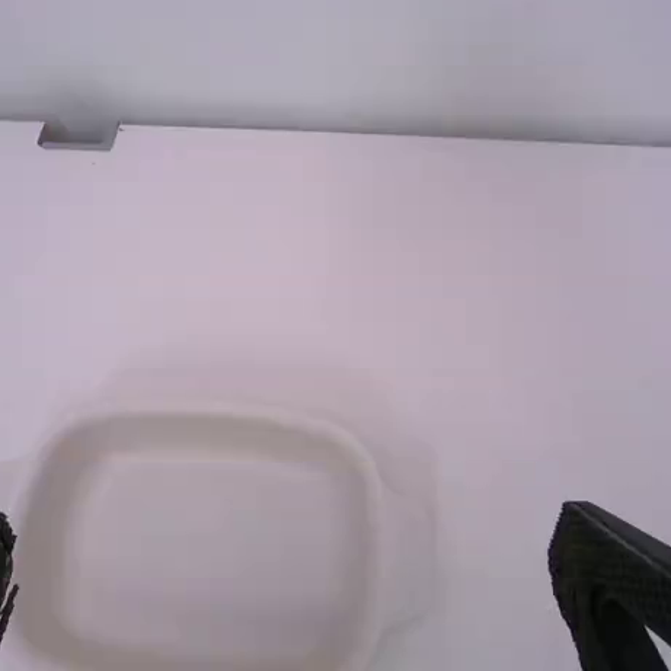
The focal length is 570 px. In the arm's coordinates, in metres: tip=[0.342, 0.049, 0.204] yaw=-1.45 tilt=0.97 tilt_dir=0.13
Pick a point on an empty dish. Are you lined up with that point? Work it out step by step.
Empty dish: pixel (207, 533)
Where the gripper would land, going straight down: (296, 616)
Offset right in the picture ~ -0.049 m
Offset up in the picture ~ 0.042 m
Picture right, in the arm's axes = (cos(yaw), sin(yaw)) = (cos(-1.45), sin(-1.45)) = (0.121, -0.993)
Picture up, in the arm's axes = (-sin(yaw), cos(yaw)) = (0.993, 0.121)
Move = offset right * picture right + offset up * picture up = -0.049 * (0.121, -0.993) + 0.042 * (0.993, 0.121) = (0.036, 0.054) m
New position = tip + move = (0.342, 0.049) + (0.036, 0.054) = (0.378, 0.103) m
Length of the move = sqrt(0.036**2 + 0.054**2) = 0.065 m
Lined up (within 0.02 m)? 0.065 >= 0.02, so no
